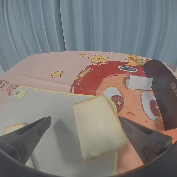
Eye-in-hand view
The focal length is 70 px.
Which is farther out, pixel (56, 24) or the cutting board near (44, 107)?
pixel (56, 24)

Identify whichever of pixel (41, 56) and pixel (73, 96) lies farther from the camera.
pixel (41, 56)

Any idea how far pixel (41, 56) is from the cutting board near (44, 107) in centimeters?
37.4 cm

